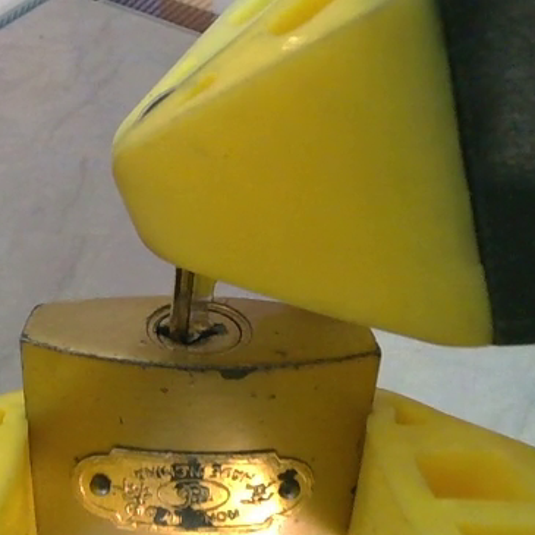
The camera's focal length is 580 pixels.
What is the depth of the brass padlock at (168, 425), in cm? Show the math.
Actual size ≈ 4.4 cm
Endpoints: (28, 425), (365, 425)
Apparent size = 365 - 28 = 337 px
Distance from the camera = focal length * actual size / apparent size = 580 * 4.4 / 337 = 7.6 cm
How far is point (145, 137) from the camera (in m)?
0.061
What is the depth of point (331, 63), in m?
0.045
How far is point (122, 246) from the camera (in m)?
0.480
